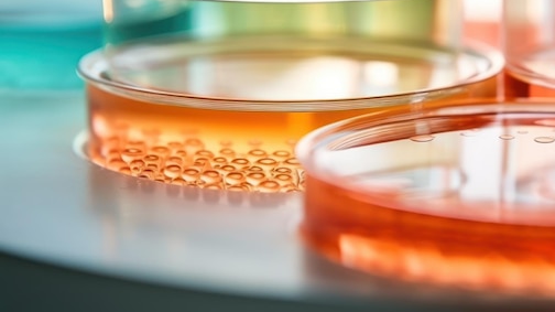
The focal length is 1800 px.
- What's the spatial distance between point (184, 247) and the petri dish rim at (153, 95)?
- roughly 60 mm
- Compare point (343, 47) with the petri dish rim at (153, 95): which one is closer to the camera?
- The petri dish rim at (153, 95) is closest.
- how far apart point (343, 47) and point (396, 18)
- Roughly 18 mm in a straight line.
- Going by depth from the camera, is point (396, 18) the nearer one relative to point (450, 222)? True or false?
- false
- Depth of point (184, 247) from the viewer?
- The camera is 338 mm from point (184, 247).
